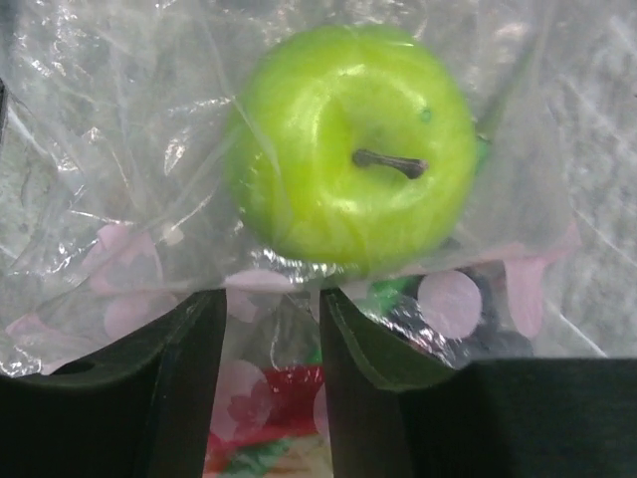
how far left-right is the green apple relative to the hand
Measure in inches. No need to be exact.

1 right

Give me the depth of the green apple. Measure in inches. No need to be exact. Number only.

5

